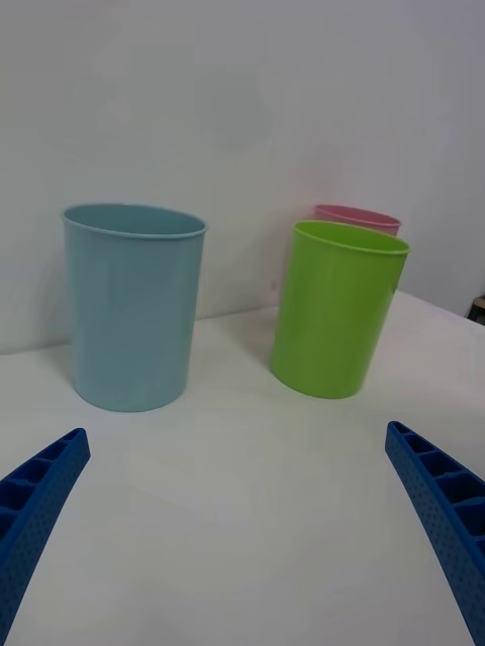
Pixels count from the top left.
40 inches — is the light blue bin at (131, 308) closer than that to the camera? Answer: yes
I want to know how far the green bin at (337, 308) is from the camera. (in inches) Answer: 20.4 inches
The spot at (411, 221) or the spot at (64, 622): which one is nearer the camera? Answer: the spot at (64, 622)
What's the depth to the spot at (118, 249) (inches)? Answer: 15.5 inches
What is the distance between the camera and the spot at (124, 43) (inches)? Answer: 19.2 inches
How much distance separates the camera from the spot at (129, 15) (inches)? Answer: 18.9 inches
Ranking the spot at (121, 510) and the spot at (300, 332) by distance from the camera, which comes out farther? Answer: the spot at (300, 332)
